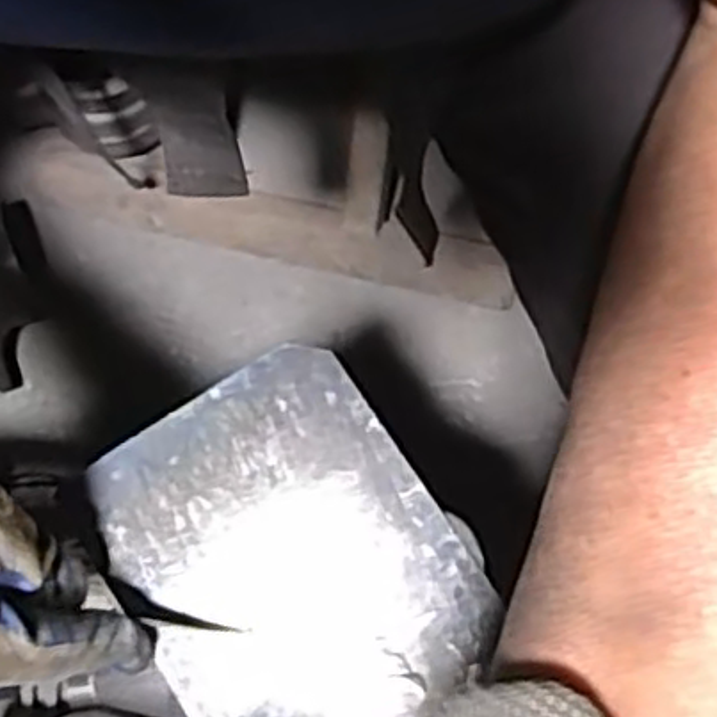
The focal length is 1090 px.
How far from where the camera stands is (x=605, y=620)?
0.614 feet

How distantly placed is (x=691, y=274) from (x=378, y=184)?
47.4cm

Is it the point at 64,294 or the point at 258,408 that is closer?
the point at 258,408

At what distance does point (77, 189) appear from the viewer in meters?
0.735

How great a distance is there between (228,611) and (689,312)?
0.254 metres

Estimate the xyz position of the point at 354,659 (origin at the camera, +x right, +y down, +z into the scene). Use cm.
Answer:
(-0.1, 11.1, 39.6)

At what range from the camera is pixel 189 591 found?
0.409 metres

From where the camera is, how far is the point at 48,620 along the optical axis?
342 millimetres

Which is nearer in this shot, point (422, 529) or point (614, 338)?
point (614, 338)

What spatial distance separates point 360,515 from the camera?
41.3 cm

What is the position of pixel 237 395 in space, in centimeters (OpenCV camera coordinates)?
(-4.7, 1.5, 42.8)

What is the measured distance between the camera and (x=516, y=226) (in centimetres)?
32.2

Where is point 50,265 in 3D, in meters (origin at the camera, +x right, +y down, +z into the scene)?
(-0.201, -0.060, 0.738)

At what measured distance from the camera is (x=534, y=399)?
0.694 m

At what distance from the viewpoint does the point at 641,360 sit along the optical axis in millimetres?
207

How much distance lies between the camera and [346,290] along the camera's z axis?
0.729 m

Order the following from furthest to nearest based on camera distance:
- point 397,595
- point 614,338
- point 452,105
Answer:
point 397,595
point 452,105
point 614,338

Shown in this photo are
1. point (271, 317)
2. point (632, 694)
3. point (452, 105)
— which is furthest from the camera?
point (271, 317)

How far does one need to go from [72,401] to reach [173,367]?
0.068m

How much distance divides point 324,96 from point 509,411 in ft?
0.736

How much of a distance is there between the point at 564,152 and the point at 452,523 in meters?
0.166

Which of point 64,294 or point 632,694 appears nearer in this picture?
point 632,694

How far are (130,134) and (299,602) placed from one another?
0.402 m
